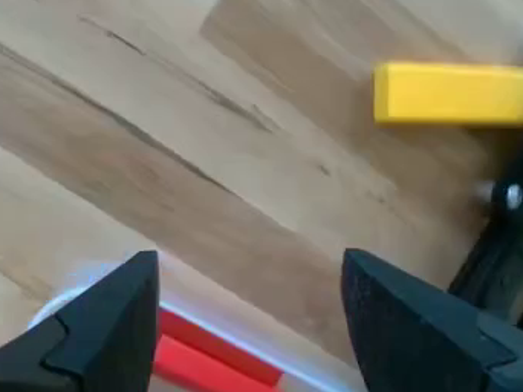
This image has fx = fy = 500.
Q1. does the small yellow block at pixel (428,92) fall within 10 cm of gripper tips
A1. No.

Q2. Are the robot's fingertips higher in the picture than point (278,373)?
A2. Yes.

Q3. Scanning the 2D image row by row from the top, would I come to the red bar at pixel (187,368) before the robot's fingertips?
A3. No.

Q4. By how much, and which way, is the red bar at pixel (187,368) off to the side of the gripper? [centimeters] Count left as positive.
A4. 2.1

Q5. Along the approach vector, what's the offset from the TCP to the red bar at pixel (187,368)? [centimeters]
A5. 10.9

